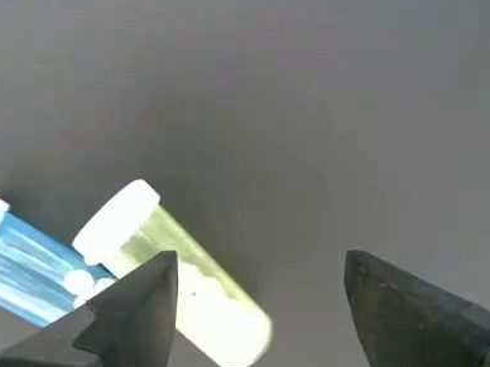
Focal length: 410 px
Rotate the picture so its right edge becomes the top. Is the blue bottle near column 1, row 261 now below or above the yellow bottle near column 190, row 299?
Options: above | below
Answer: below
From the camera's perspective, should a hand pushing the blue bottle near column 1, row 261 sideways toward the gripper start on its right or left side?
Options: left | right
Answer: left
